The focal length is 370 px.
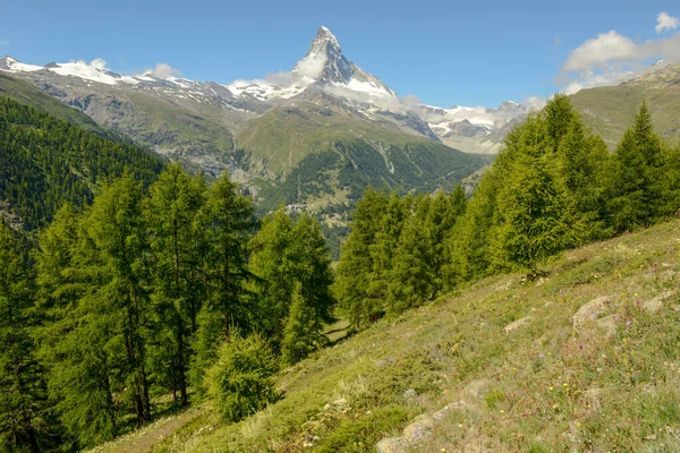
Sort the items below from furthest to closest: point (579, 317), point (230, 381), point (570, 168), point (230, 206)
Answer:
point (570, 168) → point (230, 206) → point (230, 381) → point (579, 317)

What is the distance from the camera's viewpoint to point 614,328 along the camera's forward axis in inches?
349

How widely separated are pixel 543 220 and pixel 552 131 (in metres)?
18.5

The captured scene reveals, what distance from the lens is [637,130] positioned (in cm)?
3425

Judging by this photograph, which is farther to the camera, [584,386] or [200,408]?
[200,408]

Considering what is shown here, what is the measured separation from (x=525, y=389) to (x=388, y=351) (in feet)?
34.1

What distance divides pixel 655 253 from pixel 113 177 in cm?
3092

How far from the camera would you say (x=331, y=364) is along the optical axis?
2234 centimetres

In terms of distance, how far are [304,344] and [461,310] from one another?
45.2 ft

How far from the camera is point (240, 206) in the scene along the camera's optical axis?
25.5 metres

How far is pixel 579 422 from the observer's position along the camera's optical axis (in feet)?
19.6

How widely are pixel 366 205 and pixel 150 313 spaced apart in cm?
2481

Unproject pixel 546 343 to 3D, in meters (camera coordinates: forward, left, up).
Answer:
(10.09, -5.65, -3.21)

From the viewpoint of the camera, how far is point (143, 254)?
23922 mm

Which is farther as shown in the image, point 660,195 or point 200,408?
point 660,195

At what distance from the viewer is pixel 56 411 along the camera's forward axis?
84.0 feet

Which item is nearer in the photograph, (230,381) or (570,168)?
(230,381)

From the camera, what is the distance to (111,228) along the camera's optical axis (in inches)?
882

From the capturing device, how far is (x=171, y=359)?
28.7 metres

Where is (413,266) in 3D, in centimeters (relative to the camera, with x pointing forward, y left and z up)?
(3600, -713, -392)

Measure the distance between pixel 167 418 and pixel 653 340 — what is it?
85.9ft

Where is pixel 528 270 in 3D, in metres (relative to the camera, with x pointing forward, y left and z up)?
(22.02, -11.25, -2.60)

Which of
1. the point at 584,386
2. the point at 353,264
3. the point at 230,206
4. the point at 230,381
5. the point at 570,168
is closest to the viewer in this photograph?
the point at 584,386
